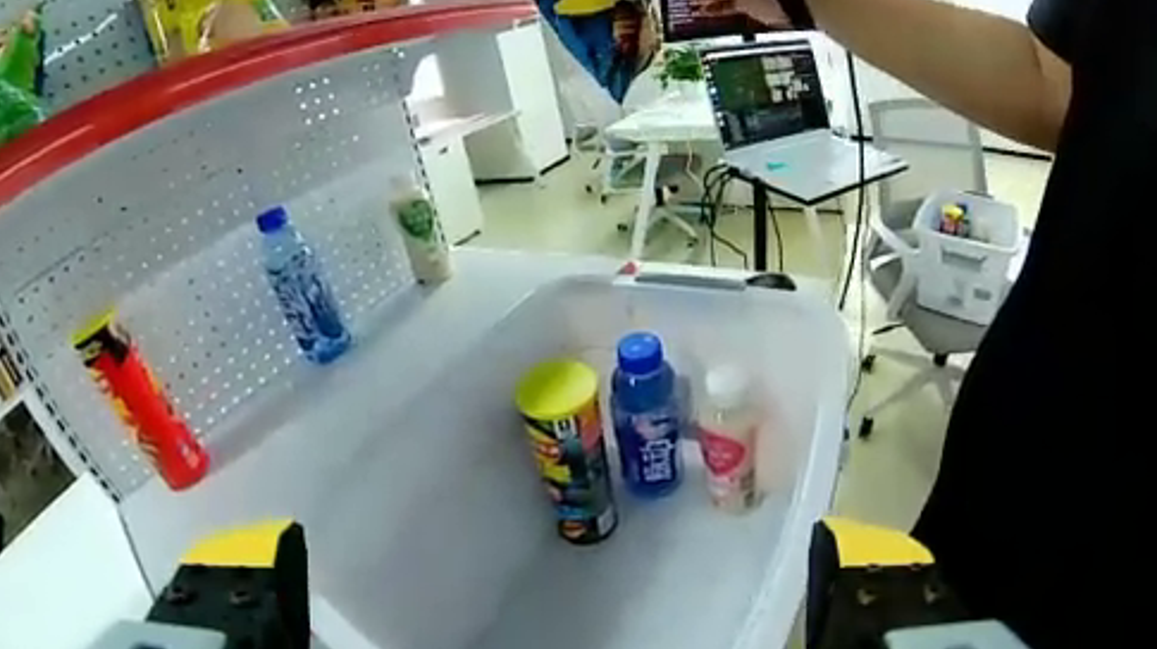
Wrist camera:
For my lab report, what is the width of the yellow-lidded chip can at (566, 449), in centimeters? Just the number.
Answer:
6.2
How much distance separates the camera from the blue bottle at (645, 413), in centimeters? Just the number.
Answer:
44.6
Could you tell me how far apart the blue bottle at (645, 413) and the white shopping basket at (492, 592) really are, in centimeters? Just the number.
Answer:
23.9
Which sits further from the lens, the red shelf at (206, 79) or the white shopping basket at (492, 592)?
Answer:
white shopping basket
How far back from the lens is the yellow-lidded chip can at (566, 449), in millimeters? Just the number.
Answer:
407
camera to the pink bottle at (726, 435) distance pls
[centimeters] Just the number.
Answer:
41.7
